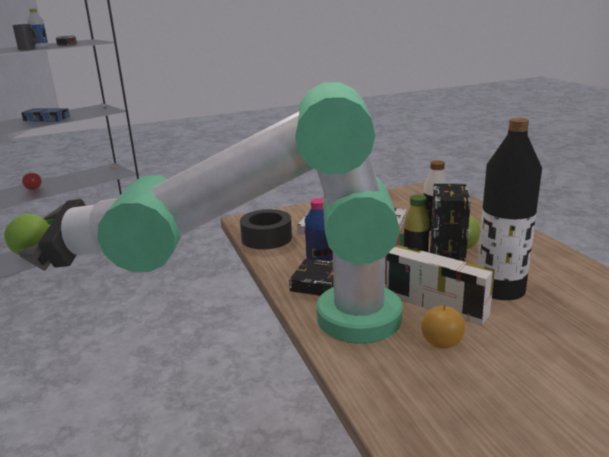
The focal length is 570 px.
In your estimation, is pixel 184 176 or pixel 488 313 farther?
pixel 488 313

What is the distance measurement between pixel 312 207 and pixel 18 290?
1817 millimetres

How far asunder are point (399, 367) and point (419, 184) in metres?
0.812

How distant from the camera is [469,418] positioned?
2.441ft

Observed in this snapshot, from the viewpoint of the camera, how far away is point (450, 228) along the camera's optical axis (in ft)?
3.411

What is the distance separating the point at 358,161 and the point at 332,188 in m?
0.066

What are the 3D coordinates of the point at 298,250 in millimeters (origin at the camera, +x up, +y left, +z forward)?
(-47, 12, 1223)

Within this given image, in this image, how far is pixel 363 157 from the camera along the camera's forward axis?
79.0cm

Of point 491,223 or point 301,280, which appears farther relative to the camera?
point 301,280

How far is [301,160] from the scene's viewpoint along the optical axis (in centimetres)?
80.5

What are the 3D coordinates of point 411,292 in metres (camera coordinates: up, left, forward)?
(-0.111, -0.187, 0.997)

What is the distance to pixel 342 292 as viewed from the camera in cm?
91.0

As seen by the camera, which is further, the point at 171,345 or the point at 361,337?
the point at 171,345

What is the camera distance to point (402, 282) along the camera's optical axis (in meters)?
1.002

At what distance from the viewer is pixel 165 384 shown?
182.2 cm

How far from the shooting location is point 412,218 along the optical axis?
1067mm

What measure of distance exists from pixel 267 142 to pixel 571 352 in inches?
21.79
